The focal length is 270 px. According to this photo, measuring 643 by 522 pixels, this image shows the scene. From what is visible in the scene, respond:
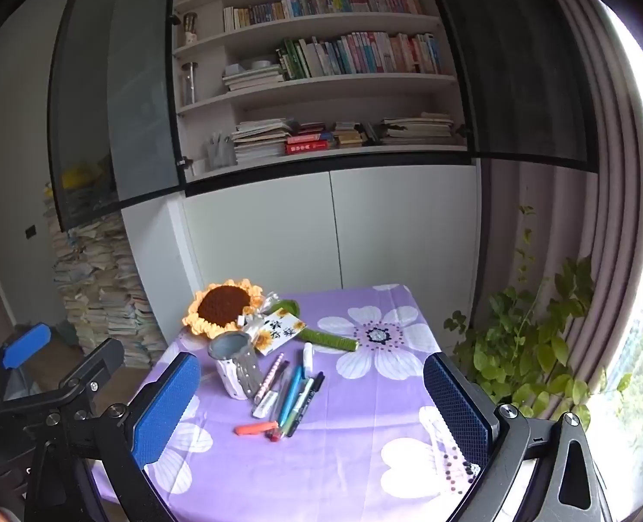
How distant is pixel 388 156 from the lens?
0.799 meters

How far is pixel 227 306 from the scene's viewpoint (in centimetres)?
56.0

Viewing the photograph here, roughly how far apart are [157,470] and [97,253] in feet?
3.741

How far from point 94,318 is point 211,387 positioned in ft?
4.181

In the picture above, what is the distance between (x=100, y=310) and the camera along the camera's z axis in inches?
41.51

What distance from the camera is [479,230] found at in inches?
33.69

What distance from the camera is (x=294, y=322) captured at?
53.2 cm

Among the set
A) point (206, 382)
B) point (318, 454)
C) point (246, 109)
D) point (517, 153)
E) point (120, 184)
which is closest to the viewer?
point (318, 454)

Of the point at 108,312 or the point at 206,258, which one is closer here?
the point at 206,258

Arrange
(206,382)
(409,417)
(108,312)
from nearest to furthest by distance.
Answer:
(409,417)
(206,382)
(108,312)

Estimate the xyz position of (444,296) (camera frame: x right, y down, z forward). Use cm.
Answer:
(48.1, 13.2, 95.2)

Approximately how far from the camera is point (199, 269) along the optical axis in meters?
0.924

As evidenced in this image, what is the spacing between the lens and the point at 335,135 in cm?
84.9

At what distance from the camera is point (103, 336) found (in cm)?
110.7

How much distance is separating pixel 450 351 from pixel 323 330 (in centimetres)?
79.6

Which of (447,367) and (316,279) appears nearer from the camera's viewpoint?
(447,367)

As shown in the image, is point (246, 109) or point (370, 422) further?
point (246, 109)

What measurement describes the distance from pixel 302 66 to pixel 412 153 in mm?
519

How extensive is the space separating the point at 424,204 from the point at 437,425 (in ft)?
2.306

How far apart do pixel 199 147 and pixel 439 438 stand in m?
1.057

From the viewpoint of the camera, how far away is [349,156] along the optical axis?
806 mm

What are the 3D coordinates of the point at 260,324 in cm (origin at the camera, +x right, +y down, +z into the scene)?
(-12.2, 12.6, 51.2)

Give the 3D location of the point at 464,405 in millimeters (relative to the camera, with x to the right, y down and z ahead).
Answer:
(49, 48, 71)
